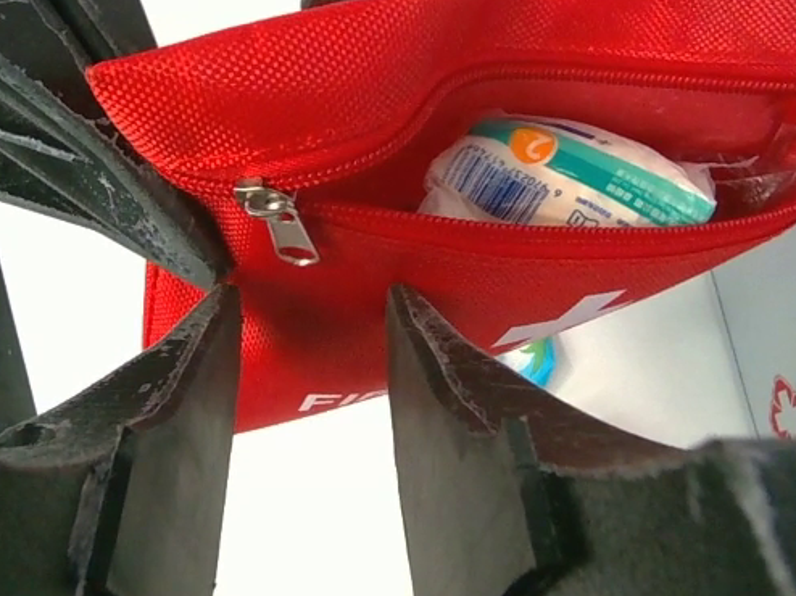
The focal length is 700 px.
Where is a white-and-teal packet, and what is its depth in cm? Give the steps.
Location: (566, 177)
Opposite edges: (430, 164), (708, 182)
Size in pixels = sqrt((708 - 430)^2 + (182 - 164)^2) = 279 px
Real size ≈ 5.8 cm
Distance from the camera = focal length * real size / size in pixels = 700 * 5.8 / 279 = 14.6 cm
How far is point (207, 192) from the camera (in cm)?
12.3
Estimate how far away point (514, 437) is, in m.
0.068
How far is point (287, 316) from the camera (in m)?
0.151
